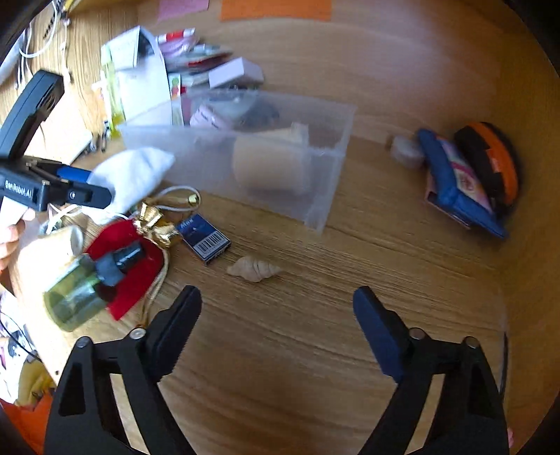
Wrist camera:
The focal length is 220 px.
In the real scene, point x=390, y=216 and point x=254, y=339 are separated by 18.3 cm, point to point.
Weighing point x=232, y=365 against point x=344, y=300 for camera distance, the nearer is point x=232, y=365.
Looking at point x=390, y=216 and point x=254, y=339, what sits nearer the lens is point x=254, y=339.
